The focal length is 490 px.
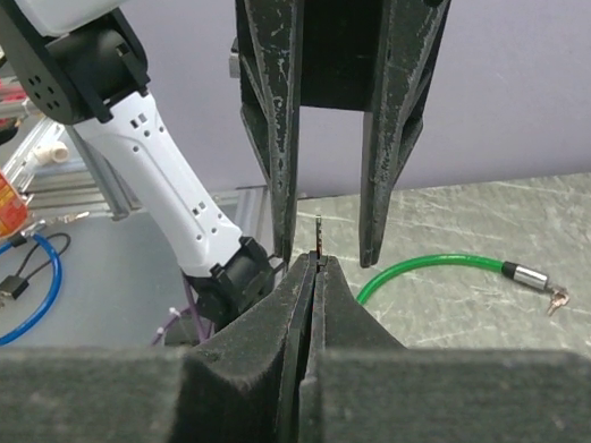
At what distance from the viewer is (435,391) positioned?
31mm

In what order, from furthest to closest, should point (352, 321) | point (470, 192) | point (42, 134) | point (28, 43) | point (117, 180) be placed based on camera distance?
point (42, 134), point (117, 180), point (470, 192), point (28, 43), point (352, 321)

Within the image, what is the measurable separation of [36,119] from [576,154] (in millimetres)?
1184

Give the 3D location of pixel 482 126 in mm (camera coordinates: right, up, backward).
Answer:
(299, 152, -758)

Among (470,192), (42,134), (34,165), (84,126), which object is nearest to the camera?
(84,126)

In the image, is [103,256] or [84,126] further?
[103,256]

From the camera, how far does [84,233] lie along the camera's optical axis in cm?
85.5

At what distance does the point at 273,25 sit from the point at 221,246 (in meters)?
0.41

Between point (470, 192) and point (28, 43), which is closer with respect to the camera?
point (28, 43)

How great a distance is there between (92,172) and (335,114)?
40.3 cm

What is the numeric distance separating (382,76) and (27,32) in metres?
0.36

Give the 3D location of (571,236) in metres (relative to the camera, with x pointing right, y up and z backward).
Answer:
(0.396, -0.021, -0.674)

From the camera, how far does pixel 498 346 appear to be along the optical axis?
22.62 inches

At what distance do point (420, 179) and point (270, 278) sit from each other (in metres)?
0.37

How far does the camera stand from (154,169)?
48.1cm

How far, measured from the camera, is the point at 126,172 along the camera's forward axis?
0.48 m

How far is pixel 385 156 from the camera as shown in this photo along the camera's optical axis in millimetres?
142

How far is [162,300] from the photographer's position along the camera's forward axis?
28.11 inches

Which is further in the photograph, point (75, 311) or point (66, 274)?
point (66, 274)

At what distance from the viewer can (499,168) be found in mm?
812

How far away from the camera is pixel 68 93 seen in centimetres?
41.6

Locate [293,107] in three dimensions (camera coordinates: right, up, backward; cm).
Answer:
(0.0, 3.3, -14.2)

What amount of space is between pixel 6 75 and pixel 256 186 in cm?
90.7
